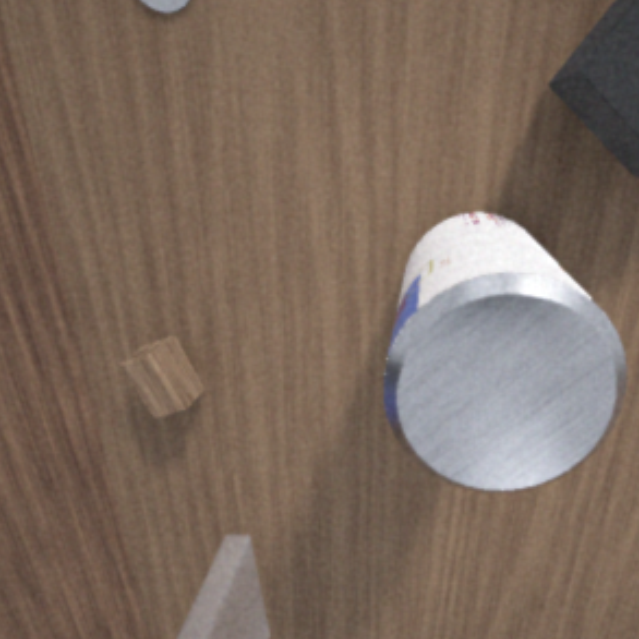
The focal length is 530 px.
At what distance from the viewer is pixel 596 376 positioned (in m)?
0.126

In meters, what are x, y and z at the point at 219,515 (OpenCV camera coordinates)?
(-0.057, 0.118, 0.318)

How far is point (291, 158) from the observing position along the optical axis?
248 mm

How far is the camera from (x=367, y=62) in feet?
0.758

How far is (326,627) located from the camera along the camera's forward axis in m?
0.333

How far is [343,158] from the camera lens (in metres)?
0.244

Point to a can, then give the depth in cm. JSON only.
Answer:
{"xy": [498, 360], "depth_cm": 13.0}

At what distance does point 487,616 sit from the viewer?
30.6cm

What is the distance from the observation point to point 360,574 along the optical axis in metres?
0.313

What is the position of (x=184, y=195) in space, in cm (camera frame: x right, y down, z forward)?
(-5.5, -5.1, 26.3)

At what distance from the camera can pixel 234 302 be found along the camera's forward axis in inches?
10.78
